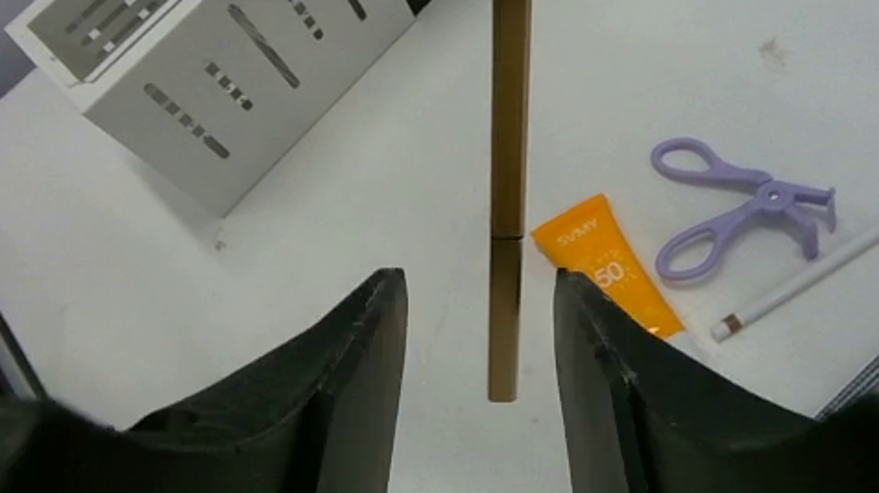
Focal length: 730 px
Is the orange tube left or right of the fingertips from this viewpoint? right
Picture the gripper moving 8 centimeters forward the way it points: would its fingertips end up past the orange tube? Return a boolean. false
